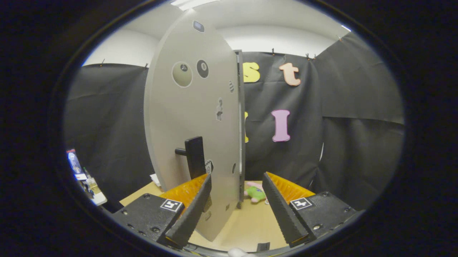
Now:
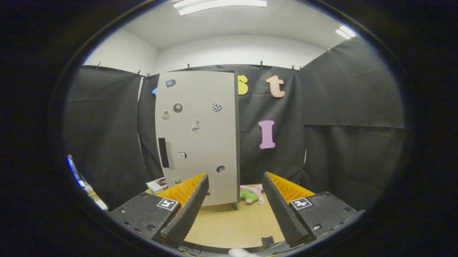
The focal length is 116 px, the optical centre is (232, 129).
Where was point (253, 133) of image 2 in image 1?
[266, 123]
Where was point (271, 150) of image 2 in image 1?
[286, 143]
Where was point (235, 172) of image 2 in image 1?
[240, 167]
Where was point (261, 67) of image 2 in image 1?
[273, 55]
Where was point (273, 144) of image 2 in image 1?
[287, 136]
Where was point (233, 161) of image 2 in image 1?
[238, 154]
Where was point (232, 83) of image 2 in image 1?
[236, 64]
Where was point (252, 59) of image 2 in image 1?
[264, 46]
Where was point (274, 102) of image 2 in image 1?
[289, 91]
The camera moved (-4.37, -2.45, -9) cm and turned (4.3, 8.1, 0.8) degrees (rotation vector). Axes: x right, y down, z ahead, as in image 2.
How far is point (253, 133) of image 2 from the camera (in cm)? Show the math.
In image 1: (266, 123)
Lens distortion: small
Without the rotation = (266, 123) rotated by (-4.3, -8.1, -0.8) degrees = (249, 131)
Shift in x = 249 − 253 = -4 px, too small to triangulate
Estimated depth ≈ 107.8 cm
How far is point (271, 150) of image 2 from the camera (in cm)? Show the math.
In image 1: (286, 143)
Lens distortion: too large to triangulate
Estimated depth ≈ 107.6 cm
